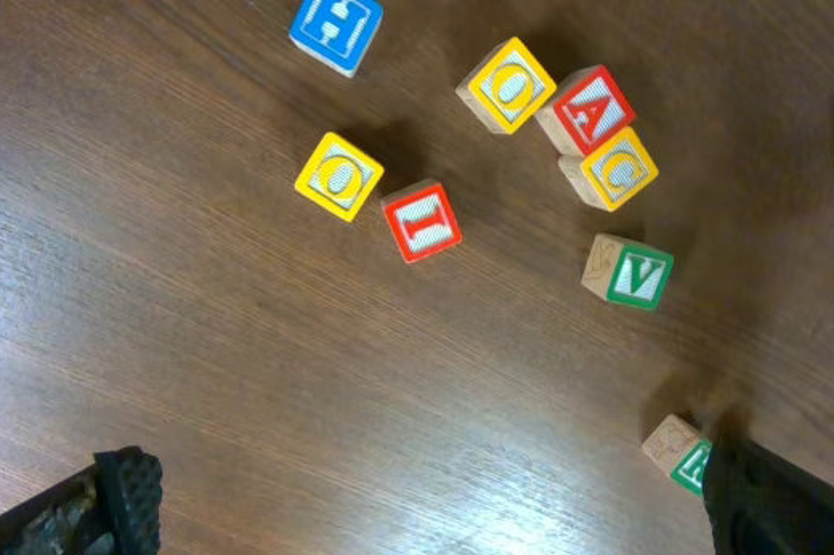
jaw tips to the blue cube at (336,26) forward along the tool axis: 17 centimetres.
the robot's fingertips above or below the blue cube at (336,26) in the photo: Below.
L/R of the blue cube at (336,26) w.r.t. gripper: Left.
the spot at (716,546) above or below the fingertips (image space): Below.
